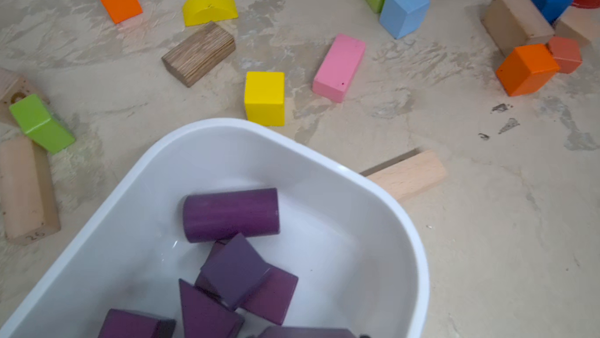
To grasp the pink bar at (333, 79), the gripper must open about 2.9 centimeters.
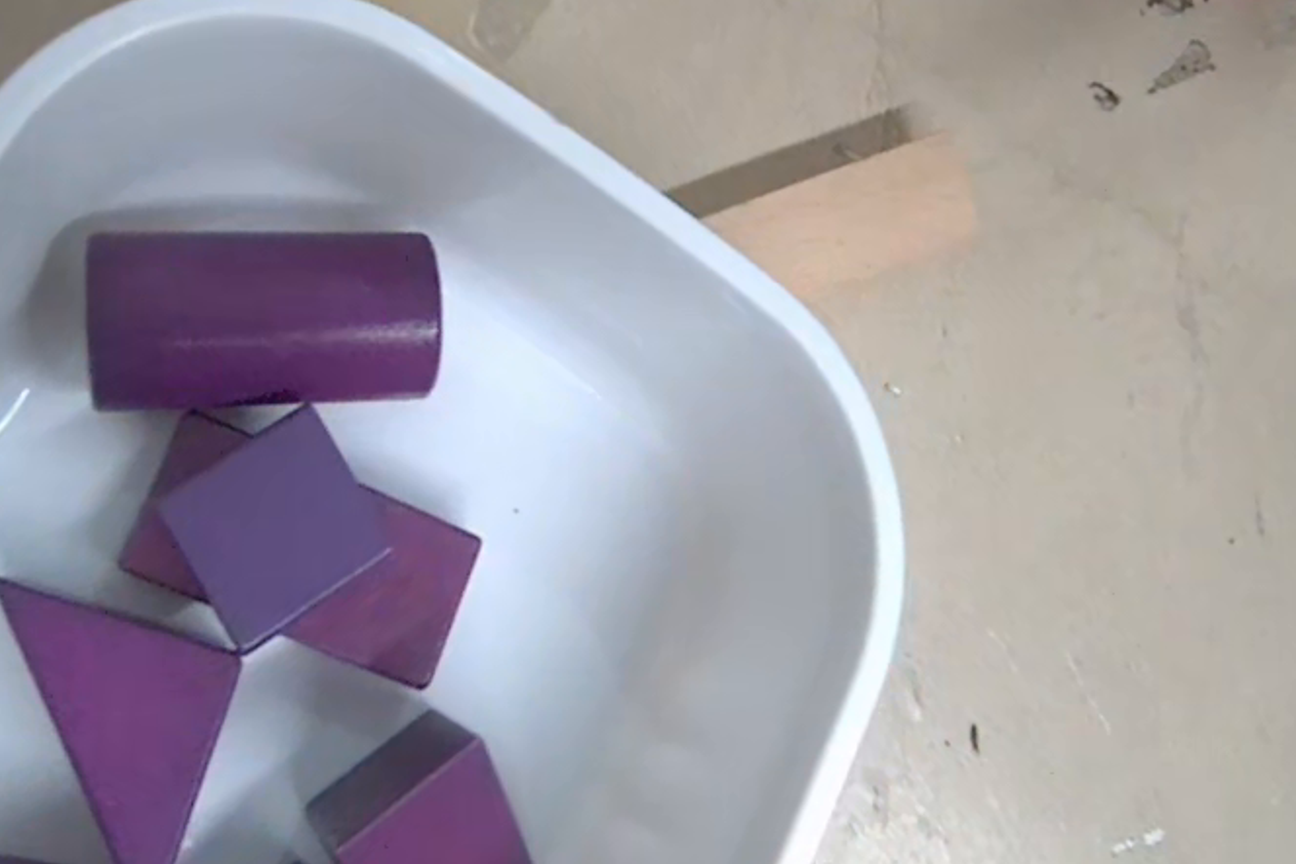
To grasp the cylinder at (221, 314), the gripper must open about 2.8 centimeters.
